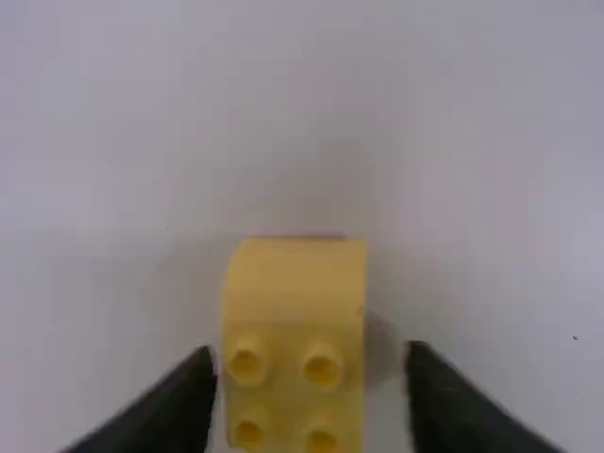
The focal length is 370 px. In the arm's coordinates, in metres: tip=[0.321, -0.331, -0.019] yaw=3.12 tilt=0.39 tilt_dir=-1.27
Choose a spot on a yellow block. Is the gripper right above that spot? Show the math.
Yellow block: pixel (293, 283)
Spot straight below the gripper: (312, 363)
Offset right in the image ≈ -0.001 m
Offset up in the image ≈ 0.026 m
Image right, in the arm's axes = (cos(yaw), sin(yaw)) = (cos(3.12), sin(3.12)) = (-1.000, 0.022)
Image up, in the arm's axes = (-sin(yaw), cos(yaw)) = (-0.022, -1.000)
Move = offset right * image right + offset up * image up = -0.001 * (-1.000, 0.022) + 0.026 * (-0.022, -1.000) = (0.000, -0.026) m
Target = tip + move = (0.321, -0.331) + (0.000, -0.026) = (0.321, -0.357) m
Length of the move = sqrt(0.000^2 + (-0.026)^2) = 0.026 m
Lined up (within 0.02 m)? 0.026 >= 0.02, so no
